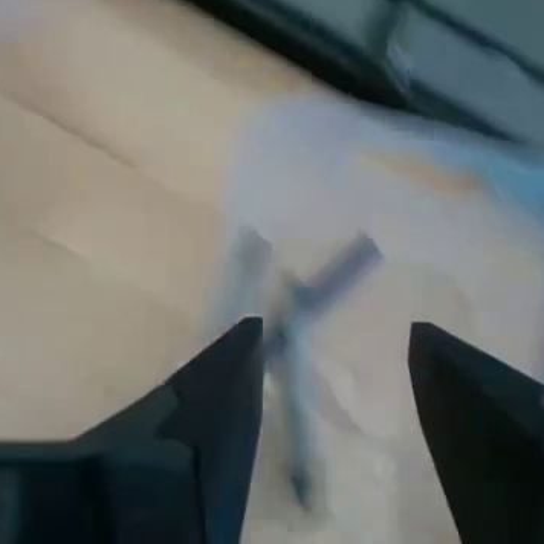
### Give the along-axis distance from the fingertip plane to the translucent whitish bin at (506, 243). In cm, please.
15.9

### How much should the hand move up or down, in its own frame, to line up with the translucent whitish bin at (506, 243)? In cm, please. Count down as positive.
2.8

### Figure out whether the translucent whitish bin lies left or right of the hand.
right

